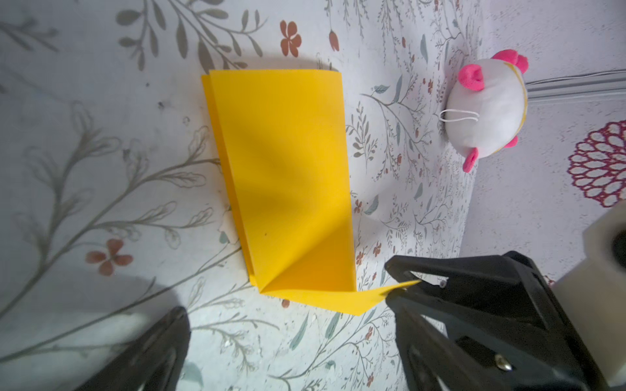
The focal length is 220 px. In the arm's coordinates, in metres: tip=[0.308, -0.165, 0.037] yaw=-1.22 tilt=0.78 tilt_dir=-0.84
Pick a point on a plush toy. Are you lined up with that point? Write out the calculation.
Plush toy: pixel (487, 101)
Going straight down, the gripper lands at: (251, 286)
Offset right in the picture ≈ 0.311 m
Offset up in the picture ≈ 0.120 m
Picture right, in the arm's axes = (cos(yaw), sin(yaw)) = (cos(-1.22), sin(-1.22)) = (0.344, -0.939)
Picture up, in the arm's axes = (-sin(yaw), cos(yaw)) = (0.939, 0.344)
Move = offset right × picture right + offset up × picture up = 0.311 × (0.344, -0.939) + 0.120 × (0.939, 0.344) = (0.220, -0.251) m
Goal = tip + move = (0.308, -0.165) + (0.220, -0.251) = (0.528, -0.416) m
Distance to move = √(0.220² + (-0.251)²) = 0.334 m
Lined up (within 0.02 m)? 0.334 ≥ 0.02, so no
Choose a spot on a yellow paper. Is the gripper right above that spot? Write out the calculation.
Yellow paper: pixel (277, 111)
Going straight down, the gripper lands at: (251, 286)
Offset right in the picture ≈ 0.017 m
Offset up in the picture ≈ 0.084 m
Picture right, in the arm's axes = (cos(yaw), sin(yaw)) = (cos(-1.22), sin(-1.22)) = (0.344, -0.939)
Picture up, in the arm's axes = (-sin(yaw), cos(yaw)) = (0.939, 0.344)
Move = offset right × picture right + offset up × picture up = 0.017 × (0.344, -0.939) + 0.084 × (0.939, 0.344) = (0.085, 0.013) m
Goal = tip + move = (0.308, -0.165) + (0.085, 0.013) = (0.393, -0.152) m
Distance to move = √(0.085² + 0.013²) = 0.086 m
Lined up (within 0.02 m)? 0.086 ≥ 0.02, so no
